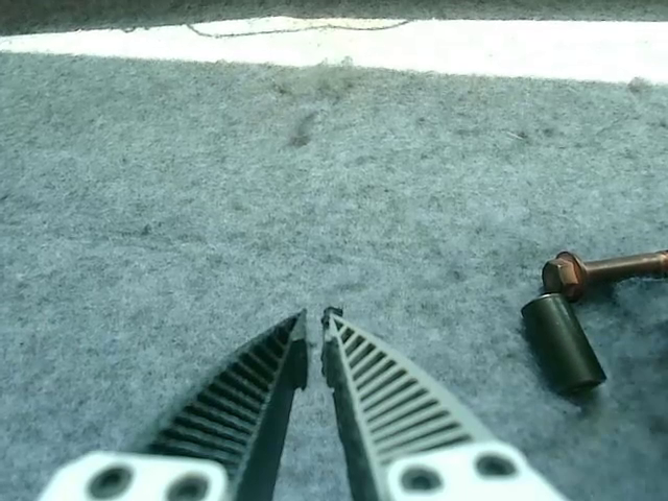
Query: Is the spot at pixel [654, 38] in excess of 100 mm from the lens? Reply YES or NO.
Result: YES
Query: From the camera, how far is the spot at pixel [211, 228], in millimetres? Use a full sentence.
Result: The camera sees the spot at pixel [211, 228] at a depth of 235 mm.
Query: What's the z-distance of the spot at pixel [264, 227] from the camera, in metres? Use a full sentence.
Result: The distance from the camera to the spot at pixel [264, 227] is 0.233 m.
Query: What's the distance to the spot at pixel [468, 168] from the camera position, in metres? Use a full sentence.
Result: Along the camera's viewing axis, the spot at pixel [468, 168] is 0.243 m out.
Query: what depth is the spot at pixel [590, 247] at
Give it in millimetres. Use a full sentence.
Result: The distance between the lens and the spot at pixel [590, 247] is 212 mm.
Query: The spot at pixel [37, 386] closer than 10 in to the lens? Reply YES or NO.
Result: YES
